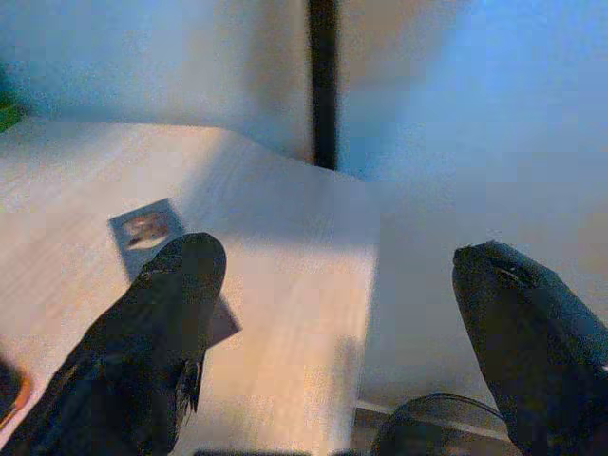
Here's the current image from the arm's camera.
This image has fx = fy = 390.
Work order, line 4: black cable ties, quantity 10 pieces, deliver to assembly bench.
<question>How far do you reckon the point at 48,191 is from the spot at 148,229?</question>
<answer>9.2 centimetres</answer>
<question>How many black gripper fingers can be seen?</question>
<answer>Two</answer>
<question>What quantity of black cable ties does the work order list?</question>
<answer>10 pieces</answer>
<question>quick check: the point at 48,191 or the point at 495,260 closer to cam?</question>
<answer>the point at 495,260</answer>
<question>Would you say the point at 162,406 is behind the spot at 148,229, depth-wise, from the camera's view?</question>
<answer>no</answer>
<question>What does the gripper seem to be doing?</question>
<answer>It seems to be held open over the edge of a table, near a flat dark item.</answer>
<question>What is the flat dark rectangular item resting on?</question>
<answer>It is resting on the light-coloured tabletop.</answer>
